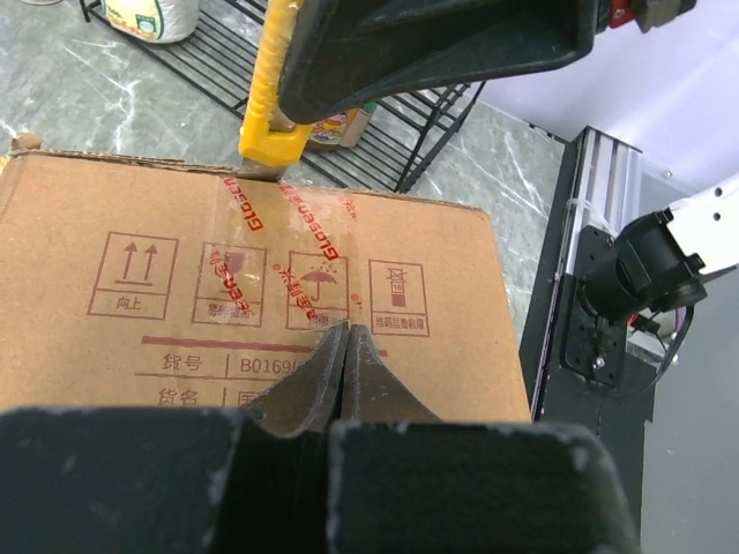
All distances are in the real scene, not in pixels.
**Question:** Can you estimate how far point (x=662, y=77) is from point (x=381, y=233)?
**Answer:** about 59.8 cm

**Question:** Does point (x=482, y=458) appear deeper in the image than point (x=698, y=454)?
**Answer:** no

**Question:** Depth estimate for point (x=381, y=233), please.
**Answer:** about 17.2 cm

